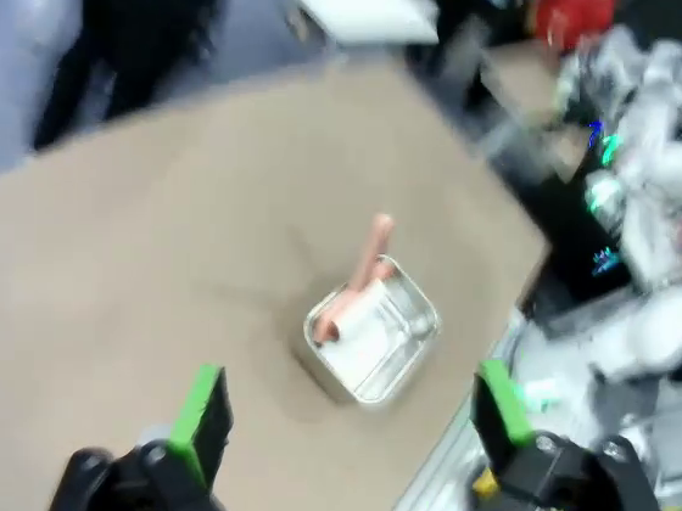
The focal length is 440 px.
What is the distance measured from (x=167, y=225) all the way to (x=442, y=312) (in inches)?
16.43

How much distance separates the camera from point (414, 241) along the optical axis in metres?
0.705

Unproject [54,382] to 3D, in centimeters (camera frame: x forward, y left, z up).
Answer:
(35.3, 27.7, -12.3)

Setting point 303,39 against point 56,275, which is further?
point 303,39

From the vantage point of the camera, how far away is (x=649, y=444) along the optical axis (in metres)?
1.053

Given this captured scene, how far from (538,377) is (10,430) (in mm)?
920

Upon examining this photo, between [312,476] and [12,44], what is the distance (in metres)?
1.906

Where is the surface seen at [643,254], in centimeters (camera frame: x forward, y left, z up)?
(168.1, -137.1, -0.1)

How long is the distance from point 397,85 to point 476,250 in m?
0.411

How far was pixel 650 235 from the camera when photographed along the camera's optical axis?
73.62 inches

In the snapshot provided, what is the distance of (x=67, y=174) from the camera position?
450 mm

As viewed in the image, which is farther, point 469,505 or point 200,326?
point 469,505

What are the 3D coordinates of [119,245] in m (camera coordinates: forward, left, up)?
(0.452, 0.246, 0.011)

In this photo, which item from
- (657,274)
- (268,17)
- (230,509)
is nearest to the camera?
(230,509)

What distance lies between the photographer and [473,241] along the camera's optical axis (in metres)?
0.789

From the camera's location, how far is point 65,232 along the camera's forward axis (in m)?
0.421

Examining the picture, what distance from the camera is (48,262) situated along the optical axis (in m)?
0.398

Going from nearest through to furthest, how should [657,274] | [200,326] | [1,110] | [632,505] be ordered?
[632,505] < [200,326] < [1,110] < [657,274]

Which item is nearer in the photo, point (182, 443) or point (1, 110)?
point (182, 443)

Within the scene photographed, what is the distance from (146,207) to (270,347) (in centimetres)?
22.1

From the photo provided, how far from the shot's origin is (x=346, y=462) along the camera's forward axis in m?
0.472

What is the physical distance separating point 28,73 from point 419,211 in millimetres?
1576

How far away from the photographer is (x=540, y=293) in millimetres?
2235
